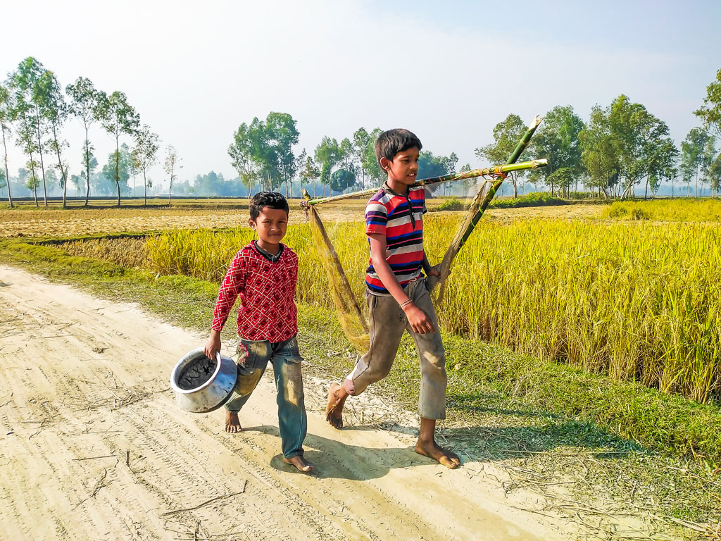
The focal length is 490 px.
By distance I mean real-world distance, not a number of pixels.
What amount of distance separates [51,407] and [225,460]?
59.5 inches

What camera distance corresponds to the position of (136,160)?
42.1 m

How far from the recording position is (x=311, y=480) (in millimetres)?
2453

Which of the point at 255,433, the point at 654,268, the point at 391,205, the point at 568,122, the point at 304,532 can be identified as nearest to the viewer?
the point at 304,532

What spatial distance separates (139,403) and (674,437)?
11.0 feet

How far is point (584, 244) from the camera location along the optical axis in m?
5.83

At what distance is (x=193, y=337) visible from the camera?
16.2 ft

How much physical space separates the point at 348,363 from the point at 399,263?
1844 millimetres

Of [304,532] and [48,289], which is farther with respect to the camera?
[48,289]

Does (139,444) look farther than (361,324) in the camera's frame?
No

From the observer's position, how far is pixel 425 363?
2.55 m

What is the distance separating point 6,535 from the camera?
201 cm

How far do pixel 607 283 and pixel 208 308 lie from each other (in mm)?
4381

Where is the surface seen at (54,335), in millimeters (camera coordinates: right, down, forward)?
(-3074, 654, 4879)

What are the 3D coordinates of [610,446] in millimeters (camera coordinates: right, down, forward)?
(1387, 976, 2699)

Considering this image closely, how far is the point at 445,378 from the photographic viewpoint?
101 inches

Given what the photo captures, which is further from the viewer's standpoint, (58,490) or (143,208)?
(143,208)

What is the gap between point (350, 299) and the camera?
3.69 m

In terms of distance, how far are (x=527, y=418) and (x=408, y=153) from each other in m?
1.85

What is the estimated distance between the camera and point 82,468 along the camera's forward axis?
2533 millimetres

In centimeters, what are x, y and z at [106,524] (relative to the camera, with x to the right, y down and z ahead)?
(-109, 109, 209)

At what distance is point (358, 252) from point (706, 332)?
360 cm

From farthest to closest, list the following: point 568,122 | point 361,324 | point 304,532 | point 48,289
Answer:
point 568,122, point 48,289, point 361,324, point 304,532
